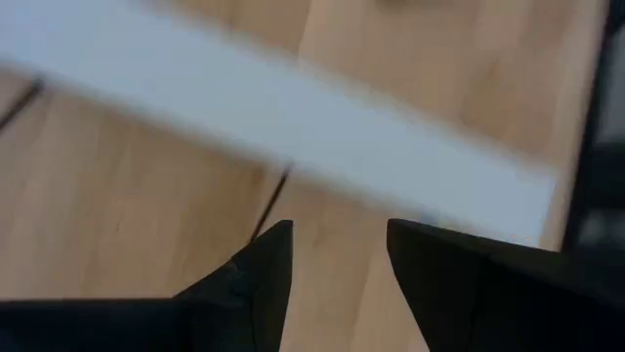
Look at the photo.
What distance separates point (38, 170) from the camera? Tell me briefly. The range from the camera to point (38, 170) is 17.3 centimetres.
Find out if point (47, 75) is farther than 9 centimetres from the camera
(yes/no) Yes
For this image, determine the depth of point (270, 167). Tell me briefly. Measured from the camera, point (270, 167) is 20.4 centimetres away.
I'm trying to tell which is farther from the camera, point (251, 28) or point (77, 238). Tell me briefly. Depth comparison of point (251, 28) and point (77, 238): the farther is point (251, 28).
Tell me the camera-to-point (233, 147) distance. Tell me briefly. Relative to the camera, point (233, 147) sits at a depth of 19.9 centimetres.
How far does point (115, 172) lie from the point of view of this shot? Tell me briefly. In this image, the depth of point (115, 172) is roughly 18.2 centimetres.
